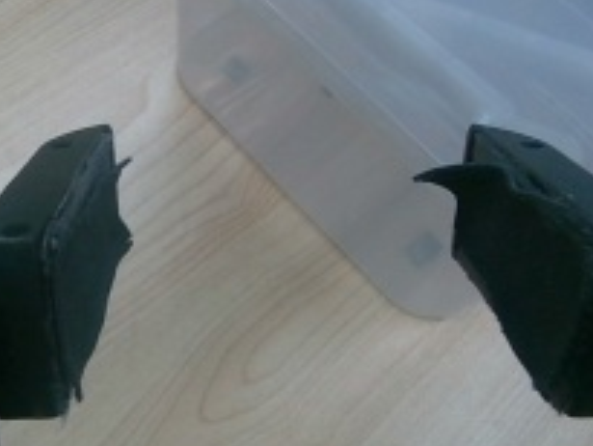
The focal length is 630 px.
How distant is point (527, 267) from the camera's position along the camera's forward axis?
3.62 inches

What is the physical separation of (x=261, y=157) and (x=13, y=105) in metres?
0.11

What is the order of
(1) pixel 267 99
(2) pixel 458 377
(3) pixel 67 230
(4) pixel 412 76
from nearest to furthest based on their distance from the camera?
(3) pixel 67 230, (4) pixel 412 76, (1) pixel 267 99, (2) pixel 458 377

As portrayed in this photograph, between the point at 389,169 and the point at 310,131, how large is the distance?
3.4 centimetres

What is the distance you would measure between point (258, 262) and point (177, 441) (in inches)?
2.97

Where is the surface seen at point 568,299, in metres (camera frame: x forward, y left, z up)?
(0.083, -0.034, -0.010)

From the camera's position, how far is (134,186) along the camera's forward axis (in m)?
0.26

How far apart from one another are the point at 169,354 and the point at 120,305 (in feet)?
0.09

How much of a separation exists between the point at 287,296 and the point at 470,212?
0.16 m

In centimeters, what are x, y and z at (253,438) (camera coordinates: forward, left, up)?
(23.7, 1.7, -7.9)

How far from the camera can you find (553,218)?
0.280 ft

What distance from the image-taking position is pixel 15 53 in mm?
273

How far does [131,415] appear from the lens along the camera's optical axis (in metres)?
0.23

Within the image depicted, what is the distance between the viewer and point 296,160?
25.3cm

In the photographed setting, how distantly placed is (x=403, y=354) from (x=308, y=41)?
5.35 inches

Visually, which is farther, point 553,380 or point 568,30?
point 568,30

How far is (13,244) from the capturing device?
2.84 inches

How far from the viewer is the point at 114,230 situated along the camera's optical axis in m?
0.10

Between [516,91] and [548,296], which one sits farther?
[516,91]

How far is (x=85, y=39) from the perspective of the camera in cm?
28.2

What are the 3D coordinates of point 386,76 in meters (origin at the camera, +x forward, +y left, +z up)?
(0.171, -0.024, 0.040)

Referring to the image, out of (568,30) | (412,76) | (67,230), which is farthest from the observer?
(412,76)

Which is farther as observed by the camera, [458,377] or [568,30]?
[458,377]
